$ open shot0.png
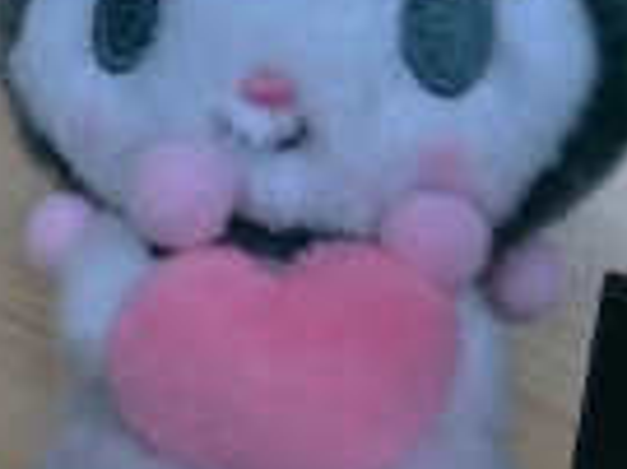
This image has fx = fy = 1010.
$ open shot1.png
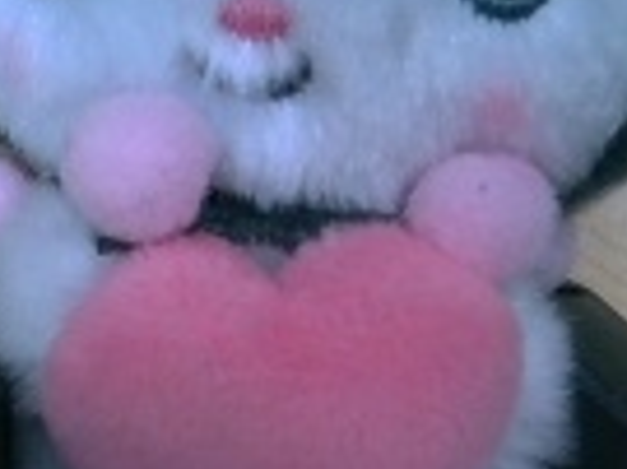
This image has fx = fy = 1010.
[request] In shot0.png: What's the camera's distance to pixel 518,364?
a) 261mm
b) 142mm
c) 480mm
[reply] b)
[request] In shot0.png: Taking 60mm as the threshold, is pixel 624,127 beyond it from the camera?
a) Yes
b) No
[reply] a)
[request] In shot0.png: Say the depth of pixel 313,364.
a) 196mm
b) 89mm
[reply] b)
